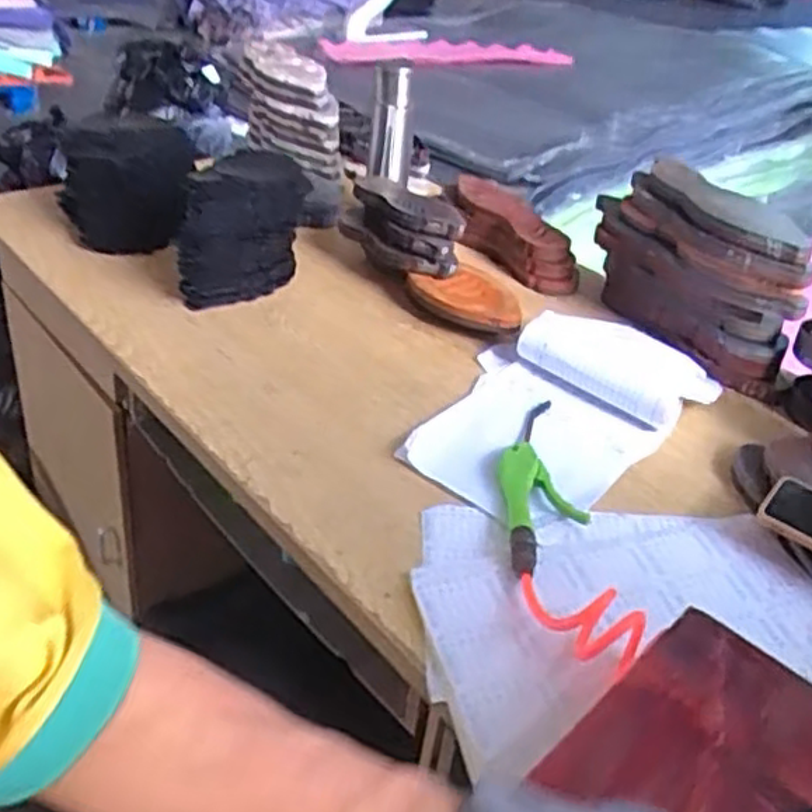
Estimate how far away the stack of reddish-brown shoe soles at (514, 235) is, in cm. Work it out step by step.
Edges: (450, 190), (579, 279)
True size: about 23.6 cm
Size in the image = sqrt((579 - 450)^2 + (279 - 190)^2) = 157 px
Focal length: about 830 px
Depth = focal length * true size / size in the image = 830 * 23.6 / 157 = 124.8 cm
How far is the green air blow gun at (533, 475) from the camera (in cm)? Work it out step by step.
Edges: (547, 401), (518, 577)
True size: about 17.3 cm
Size in the image = sqrt((547 - 518)^2 + (577 - 401)^2) = 178 px
Depth = focal length * true size / size in the image = 830 * 17.3 / 178 = 80.7 cm
